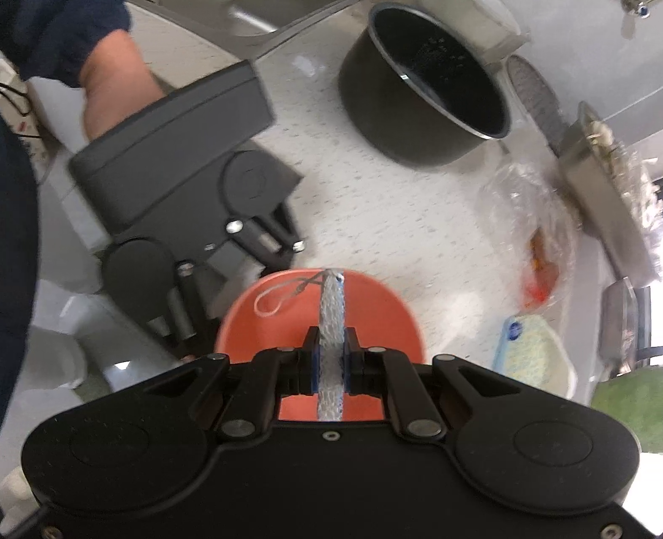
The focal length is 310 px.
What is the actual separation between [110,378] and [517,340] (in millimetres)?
1040

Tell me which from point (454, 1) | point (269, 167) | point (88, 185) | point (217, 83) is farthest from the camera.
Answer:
point (454, 1)

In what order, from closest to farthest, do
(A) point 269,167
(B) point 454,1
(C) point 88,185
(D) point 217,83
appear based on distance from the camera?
(C) point 88,185 → (D) point 217,83 → (A) point 269,167 → (B) point 454,1

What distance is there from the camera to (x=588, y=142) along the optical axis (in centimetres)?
30.2

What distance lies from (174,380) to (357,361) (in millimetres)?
56

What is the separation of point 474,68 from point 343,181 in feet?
0.830

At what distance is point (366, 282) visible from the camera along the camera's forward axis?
21.7cm

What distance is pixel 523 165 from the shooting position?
1.126 ft

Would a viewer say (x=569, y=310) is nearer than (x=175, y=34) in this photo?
No

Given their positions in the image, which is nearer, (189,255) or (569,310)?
(189,255)

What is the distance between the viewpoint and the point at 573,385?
0.240 metres

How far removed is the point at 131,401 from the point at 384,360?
0.227 feet

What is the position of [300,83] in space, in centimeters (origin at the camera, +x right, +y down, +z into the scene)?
(-3.6, -21.3, 31.5)

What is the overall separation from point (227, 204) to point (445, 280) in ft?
0.849

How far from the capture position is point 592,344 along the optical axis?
30.7cm

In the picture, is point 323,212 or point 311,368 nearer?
point 311,368

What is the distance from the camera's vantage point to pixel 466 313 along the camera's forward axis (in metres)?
0.343

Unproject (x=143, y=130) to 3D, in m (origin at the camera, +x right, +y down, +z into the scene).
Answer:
(-0.060, -0.044, 0.080)

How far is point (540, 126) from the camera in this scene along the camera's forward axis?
42.2 cm

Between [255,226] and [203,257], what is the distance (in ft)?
0.150

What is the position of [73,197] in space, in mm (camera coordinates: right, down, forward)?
(-898, -237, 796)

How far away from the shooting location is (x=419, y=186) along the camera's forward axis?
352 mm

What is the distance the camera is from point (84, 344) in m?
0.739
